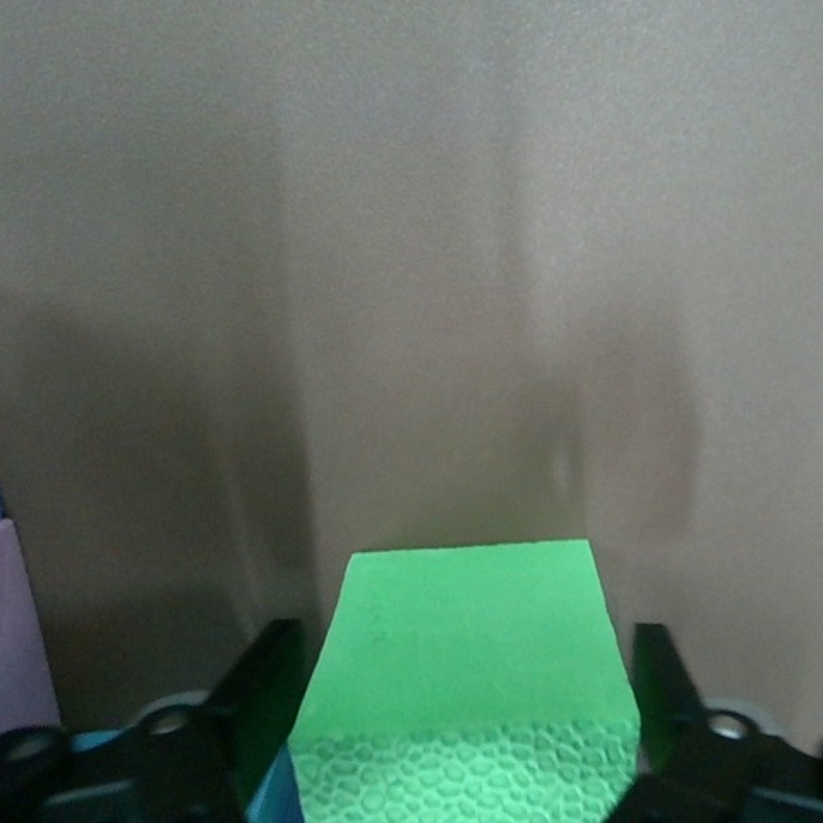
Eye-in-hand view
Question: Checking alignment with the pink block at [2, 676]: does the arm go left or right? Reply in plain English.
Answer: The answer is left.

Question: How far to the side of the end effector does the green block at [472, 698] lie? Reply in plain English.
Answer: Looks like 0.4 centimetres right.

